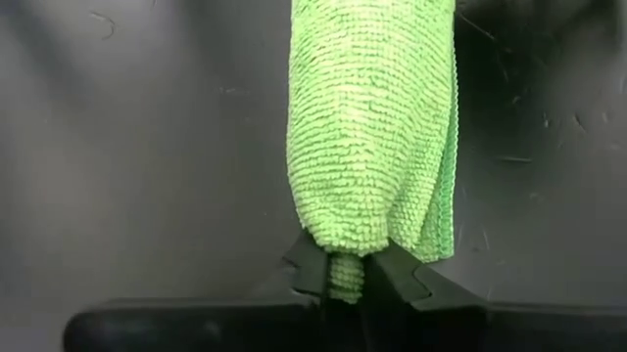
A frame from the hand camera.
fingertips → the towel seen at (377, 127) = 4 cm
